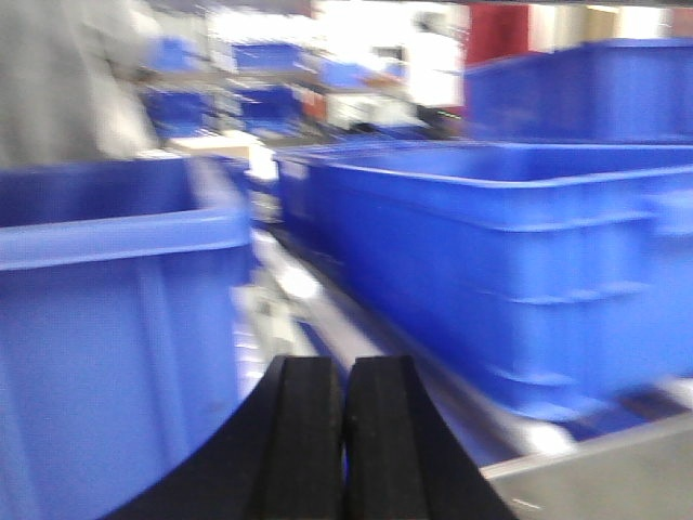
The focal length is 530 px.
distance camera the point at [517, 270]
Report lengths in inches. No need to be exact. 13 inches
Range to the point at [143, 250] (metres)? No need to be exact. 0.24 metres
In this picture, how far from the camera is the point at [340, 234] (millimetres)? 640 millimetres
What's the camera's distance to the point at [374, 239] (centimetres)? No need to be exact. 54 centimetres
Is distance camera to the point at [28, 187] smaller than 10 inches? no
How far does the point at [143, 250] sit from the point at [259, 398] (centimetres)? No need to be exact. 16 centimetres
